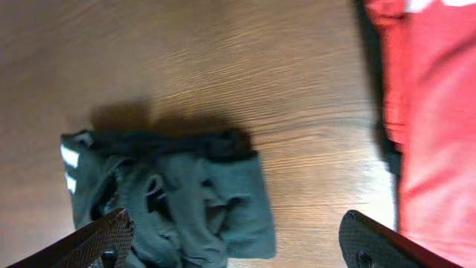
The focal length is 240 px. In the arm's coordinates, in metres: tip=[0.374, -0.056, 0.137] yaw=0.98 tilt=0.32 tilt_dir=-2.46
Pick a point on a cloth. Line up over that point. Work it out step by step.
Cloth: at (427, 28)
Spot straight below the gripper: (283, 121)
Offset right in the picture ≈ 0.087 m
Offset up in the picture ≈ 0.077 m
Picture right, in the arm's axes = (cos(yaw), sin(yaw)) = (cos(0.98), sin(0.98)) = (0.557, 0.830)
Picture up, in the arm's axes = (-sin(yaw), cos(yaw)) = (-0.830, 0.557)
Move = offset right × picture right + offset up × picture up = 0.087 × (0.557, 0.830) + 0.077 × (-0.830, 0.557) = (-0.015, 0.115) m
Target = tip + move = (0.374, -0.056) + (-0.015, 0.115) = (0.359, 0.059) m
Length of the move = √((-0.015)² + 0.115²) = 0.116 m
Already lined up (within 0.02 m)? 0.116 ≥ 0.02, so no
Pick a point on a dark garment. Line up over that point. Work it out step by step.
Dark garment: at (186, 183)
Spot straight below the gripper: (283, 121)
Offset right in the picture ≈ -0.074 m
Offset up in the picture ≈ -0.048 m
Picture right, in the arm's axes = (cos(yaw), sin(yaw)) = (cos(0.98), sin(0.98)) = (0.557, 0.830)
Picture up, in the arm's axes = (-sin(yaw), cos(yaw)) = (-0.830, 0.557)
Move = offset right × picture right + offset up × picture up = -0.074 × (0.557, 0.830) + (-0.048) × (-0.830, 0.557) = (-0.001, -0.088) m
Target = tip + move = (0.374, -0.056) + (-0.001, -0.088) = (0.373, -0.144) m
Length of the move = √((-0.001)² + (-0.088)²) = 0.088 m
Already lined up (within 0.02 m)? 0.088 ≥ 0.02, so no
